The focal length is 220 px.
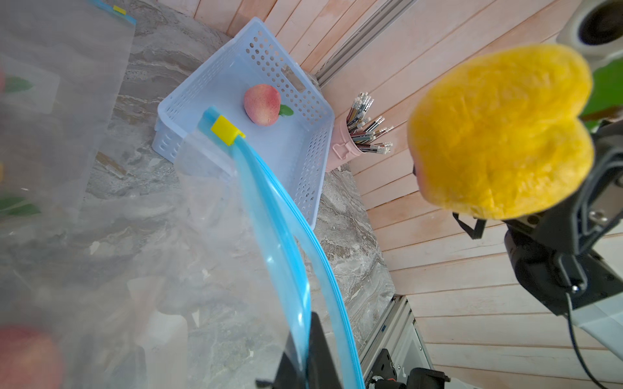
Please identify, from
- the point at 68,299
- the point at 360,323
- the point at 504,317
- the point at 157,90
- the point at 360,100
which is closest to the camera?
the point at 68,299

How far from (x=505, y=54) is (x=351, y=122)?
1.302ft

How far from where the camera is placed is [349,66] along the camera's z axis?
2.154 ft

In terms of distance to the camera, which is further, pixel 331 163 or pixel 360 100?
pixel 331 163

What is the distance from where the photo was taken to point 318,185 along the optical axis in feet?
1.30

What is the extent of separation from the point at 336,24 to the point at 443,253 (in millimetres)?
630

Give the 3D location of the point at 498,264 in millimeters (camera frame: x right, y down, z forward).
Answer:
(468, 149, 530)

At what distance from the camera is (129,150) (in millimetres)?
275

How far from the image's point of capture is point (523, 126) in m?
0.09

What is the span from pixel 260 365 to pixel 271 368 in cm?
2.0

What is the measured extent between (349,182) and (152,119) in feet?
1.62

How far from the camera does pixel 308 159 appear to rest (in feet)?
1.59

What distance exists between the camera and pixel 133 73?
0.31 metres

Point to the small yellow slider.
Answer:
(225, 130)

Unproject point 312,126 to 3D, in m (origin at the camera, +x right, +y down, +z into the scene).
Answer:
(0.017, -0.172, 0.555)

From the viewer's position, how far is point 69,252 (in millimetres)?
211

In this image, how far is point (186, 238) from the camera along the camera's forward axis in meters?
0.29

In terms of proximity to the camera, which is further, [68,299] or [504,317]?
[504,317]
